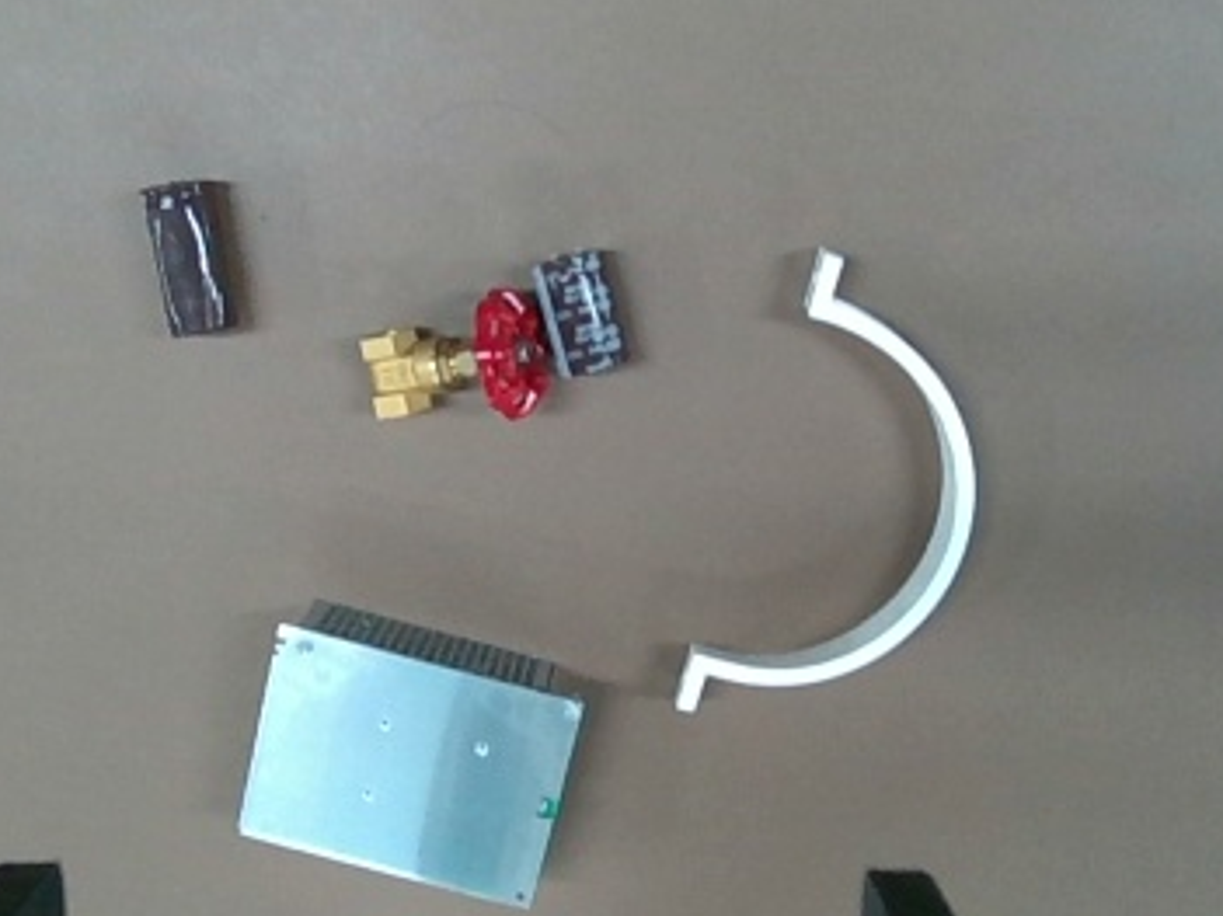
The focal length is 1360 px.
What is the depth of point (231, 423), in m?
0.582
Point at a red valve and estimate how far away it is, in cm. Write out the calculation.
Location: (510, 329)
Edges: (512, 290), (512, 419)
Size in the image = 419 - 290 = 129 px
Actual size ≈ 5.1 cm
Depth = focal length × actual size / size in the image = 1360 × 5.1 / 129 = 53.8 cm
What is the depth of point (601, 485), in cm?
57.5
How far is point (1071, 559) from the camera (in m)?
0.565
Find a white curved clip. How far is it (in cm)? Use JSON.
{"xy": [904, 611], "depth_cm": 55.0}
